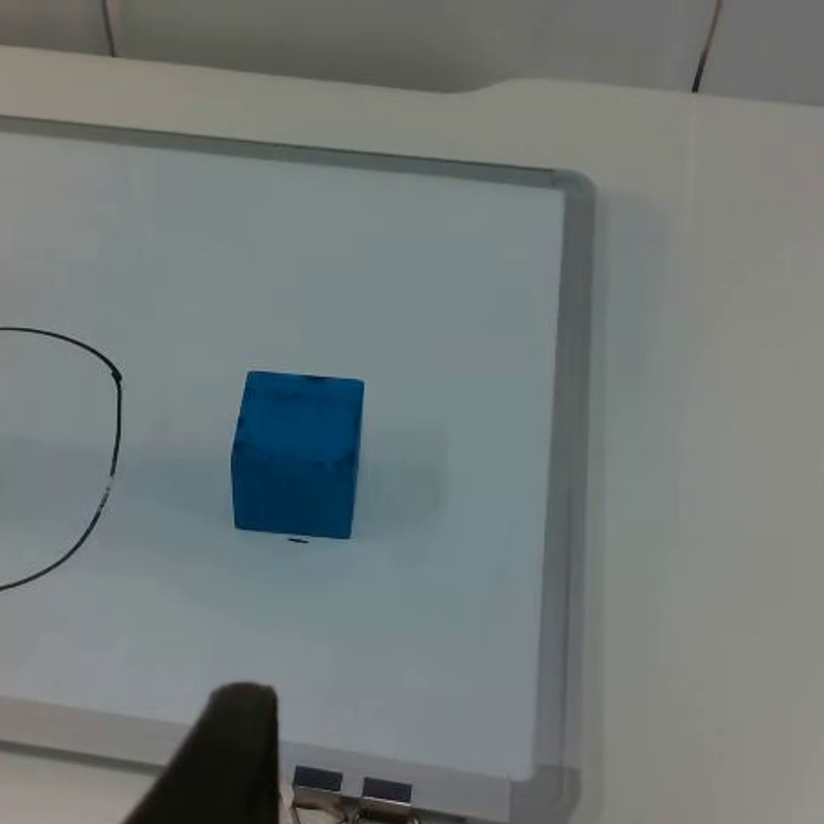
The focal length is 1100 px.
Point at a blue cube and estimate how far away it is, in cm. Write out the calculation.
Location: (296, 457)
Edges: (289, 533), (301, 375)
Span in pixels = √((301 - 289)² + (533 - 375)²) = 158 px
Actual span ≈ 6.7 cm
Distance = focal length × actual span / span in pixels = 1100 × 6.7 / 158 = 46.6 cm
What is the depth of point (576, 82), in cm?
71.7
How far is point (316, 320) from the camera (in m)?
0.555
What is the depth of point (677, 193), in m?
0.630
